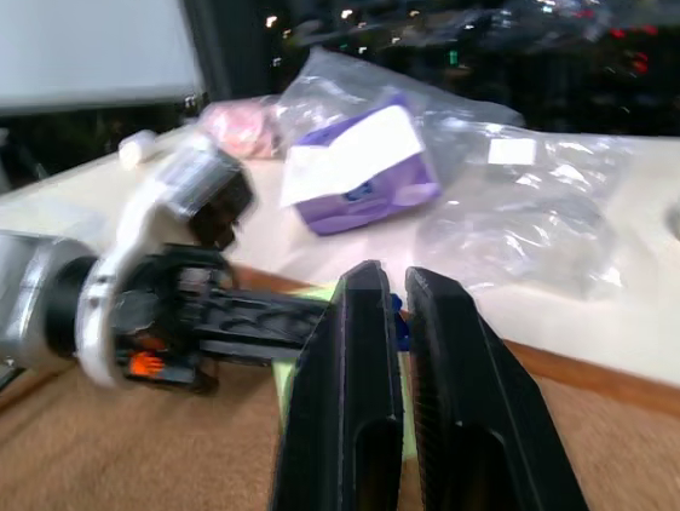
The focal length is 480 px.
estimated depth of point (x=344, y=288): 0.083 m
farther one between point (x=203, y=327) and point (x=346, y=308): Point (x=203, y=327)
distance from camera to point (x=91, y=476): 0.224 m
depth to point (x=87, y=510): 0.209 m
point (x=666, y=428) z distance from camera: 0.204 m
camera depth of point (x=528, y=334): 0.275 m
